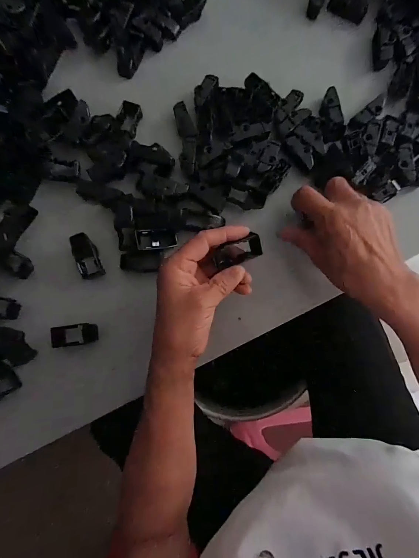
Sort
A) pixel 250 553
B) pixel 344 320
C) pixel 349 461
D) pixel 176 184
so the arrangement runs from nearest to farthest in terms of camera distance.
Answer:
1. pixel 250 553
2. pixel 349 461
3. pixel 176 184
4. pixel 344 320

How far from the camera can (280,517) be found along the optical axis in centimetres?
22.8

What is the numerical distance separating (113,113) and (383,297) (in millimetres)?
349

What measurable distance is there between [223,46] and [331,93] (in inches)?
5.68

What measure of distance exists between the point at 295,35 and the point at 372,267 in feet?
1.042

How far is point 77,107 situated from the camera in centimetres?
33.6

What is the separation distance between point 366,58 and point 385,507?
17.98 inches

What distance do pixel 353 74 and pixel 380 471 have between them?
0.418m

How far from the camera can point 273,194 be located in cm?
33.1

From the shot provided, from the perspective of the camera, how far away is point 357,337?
48.6 cm

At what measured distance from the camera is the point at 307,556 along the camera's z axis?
20.2 cm

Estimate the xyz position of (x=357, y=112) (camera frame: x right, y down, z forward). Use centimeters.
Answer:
(17.0, -19.2, 33.8)

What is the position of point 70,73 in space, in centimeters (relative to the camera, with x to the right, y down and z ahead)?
(-16.4, -24.3, 34.7)

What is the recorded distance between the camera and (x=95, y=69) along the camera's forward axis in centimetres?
34.8

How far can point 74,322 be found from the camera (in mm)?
323

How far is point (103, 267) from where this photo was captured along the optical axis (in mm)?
328

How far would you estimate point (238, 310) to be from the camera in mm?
330

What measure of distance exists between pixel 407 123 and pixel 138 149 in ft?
1.005

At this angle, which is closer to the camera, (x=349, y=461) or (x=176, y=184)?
(x=349, y=461)

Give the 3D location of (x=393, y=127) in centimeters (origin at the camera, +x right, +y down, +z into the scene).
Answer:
(20.8, -17.1, 33.2)

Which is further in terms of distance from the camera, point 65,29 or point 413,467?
point 65,29

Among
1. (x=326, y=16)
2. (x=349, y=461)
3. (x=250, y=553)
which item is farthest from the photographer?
(x=326, y=16)

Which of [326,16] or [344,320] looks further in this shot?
[344,320]
